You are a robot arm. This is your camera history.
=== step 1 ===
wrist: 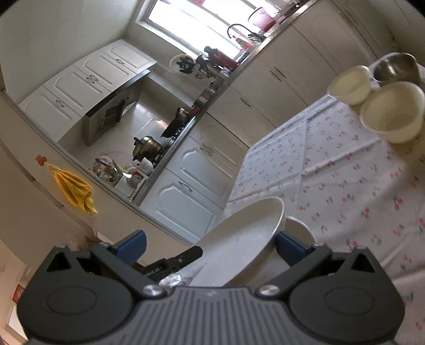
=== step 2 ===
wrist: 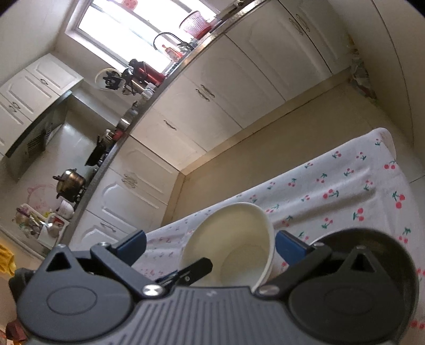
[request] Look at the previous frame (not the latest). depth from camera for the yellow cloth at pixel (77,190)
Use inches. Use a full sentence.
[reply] The scene depth at the yellow cloth at pixel (77,190) is 29.2 inches.
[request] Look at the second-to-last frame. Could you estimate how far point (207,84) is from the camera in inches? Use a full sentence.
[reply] Seen from the camera, point (207,84) lies at a depth of 75.8 inches.
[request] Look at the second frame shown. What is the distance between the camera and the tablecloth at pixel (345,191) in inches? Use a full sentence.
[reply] The tablecloth at pixel (345,191) has a depth from the camera of 6.1 inches.
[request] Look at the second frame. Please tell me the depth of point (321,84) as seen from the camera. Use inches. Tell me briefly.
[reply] The distance between the lens and point (321,84) is 37.1 inches.
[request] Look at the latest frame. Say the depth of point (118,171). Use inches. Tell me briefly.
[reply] Along the camera's viewing axis, point (118,171) is 54.8 inches out.
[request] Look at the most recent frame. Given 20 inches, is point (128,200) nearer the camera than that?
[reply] no
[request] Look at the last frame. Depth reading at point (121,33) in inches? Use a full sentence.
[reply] From where the picture was taken, point (121,33) is about 51.3 inches away.
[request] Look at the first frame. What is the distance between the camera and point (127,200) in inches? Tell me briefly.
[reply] The range from the camera to point (127,200) is 36.1 inches.
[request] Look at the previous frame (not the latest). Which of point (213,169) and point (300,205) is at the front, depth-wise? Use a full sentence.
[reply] Looking at point (213,169) and point (300,205), what sits nearer the lens is point (300,205).
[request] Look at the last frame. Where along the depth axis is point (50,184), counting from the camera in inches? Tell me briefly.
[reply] The scene depth at point (50,184) is 49.9 inches.
